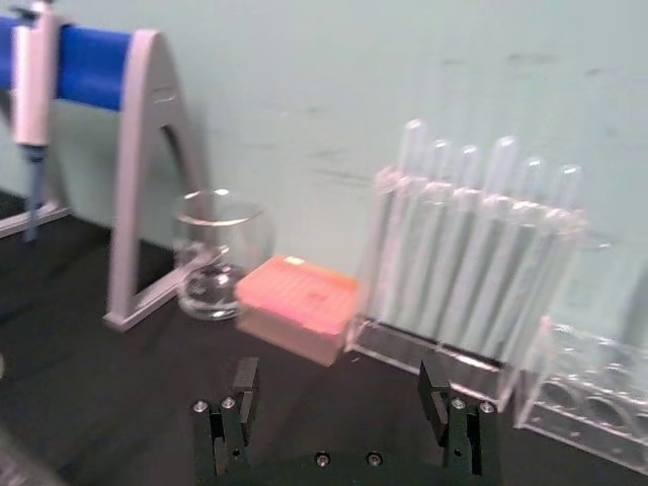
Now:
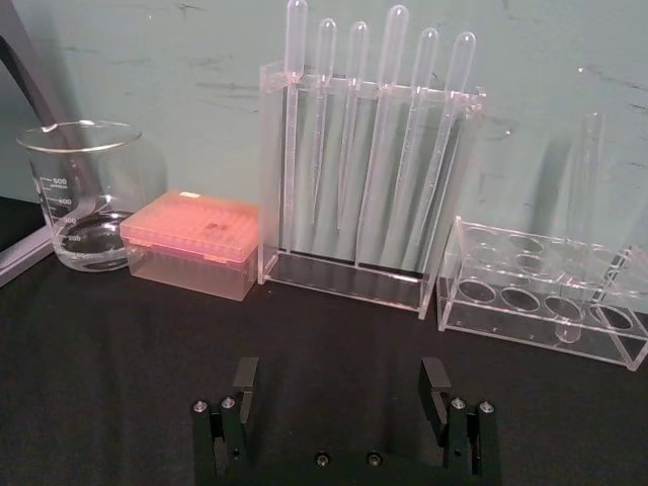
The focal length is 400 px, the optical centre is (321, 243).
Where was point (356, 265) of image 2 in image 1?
[438, 346]
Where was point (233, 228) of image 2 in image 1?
[330, 299]
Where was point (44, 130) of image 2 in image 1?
[186, 196]
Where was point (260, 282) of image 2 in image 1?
[347, 350]
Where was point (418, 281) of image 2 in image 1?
[497, 371]
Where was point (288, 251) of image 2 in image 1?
[375, 322]
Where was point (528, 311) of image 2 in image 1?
[613, 426]
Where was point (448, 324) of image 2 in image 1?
[526, 423]
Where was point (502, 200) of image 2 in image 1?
[593, 308]
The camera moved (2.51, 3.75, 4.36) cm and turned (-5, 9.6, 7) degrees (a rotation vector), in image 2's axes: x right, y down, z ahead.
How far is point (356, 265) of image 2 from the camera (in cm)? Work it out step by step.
In image 1: (438, 346)
Lens distortion: small
With the camera's turn undone = (438, 346) rotated by (5, -9.6, -7) degrees = (376, 296)
Disparity in y = 296 - 265 = 31 px
Pixels from centre = 296 - 243 = 53 px
Depth = (focal length × move down - pixels from centre × move ahead) / disparity = (400 × 3.75 - 53 × 4.36) / 31 = (1500 - 231.08) / 31 = 1268.92 / 31 = 40.9 cm
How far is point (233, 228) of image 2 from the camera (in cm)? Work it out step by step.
In image 1: (330, 299)
Lens distortion: small
With the camera's turn undone = (330, 299) rotated by (5, -9.6, -7) degrees = (268, 267)
Disparity in y = 267 - 228 = 39 px
Pixels from centre = 267 - 243 = 24 px
Depth = (focal length × move down - pixels from centre × move ahead) / disparity = (400 × 3.75 - 24 × 4.36) / 39 = (1500 - 104.64) / 39 = 1395.36 / 39 = 35.8 cm
